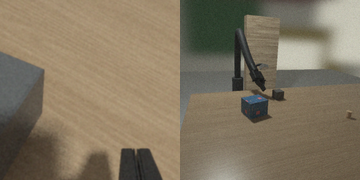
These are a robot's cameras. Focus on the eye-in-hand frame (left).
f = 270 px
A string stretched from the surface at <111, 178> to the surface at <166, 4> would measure 21 cm.
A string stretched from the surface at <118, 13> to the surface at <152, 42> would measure 5 cm.
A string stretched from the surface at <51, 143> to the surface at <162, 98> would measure 10 cm.
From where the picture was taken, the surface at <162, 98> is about 22 cm away.
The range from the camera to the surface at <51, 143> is 18 cm.
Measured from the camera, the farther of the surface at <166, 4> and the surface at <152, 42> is the surface at <166, 4>.
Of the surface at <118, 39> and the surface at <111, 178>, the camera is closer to the surface at <111, 178>.
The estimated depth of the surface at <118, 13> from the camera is 27 cm.
